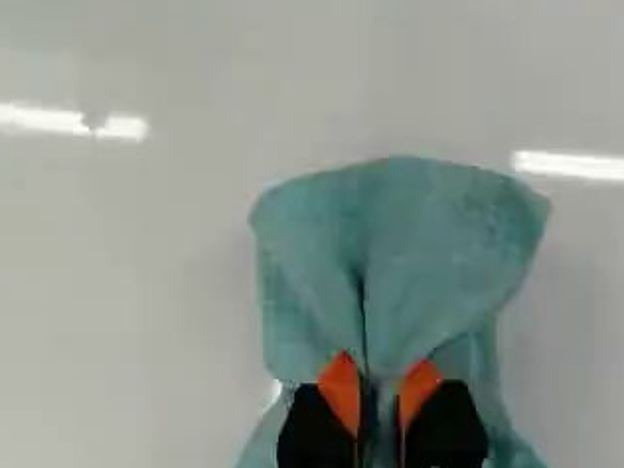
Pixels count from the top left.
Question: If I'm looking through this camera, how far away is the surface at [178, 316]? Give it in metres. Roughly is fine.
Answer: 0.26 m

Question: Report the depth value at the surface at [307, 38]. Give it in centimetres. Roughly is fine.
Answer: 28 cm

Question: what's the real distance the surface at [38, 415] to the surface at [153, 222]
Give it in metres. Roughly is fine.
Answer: 0.12 m

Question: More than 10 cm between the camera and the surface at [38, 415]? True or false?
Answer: True

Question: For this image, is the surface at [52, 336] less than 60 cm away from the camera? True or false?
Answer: True

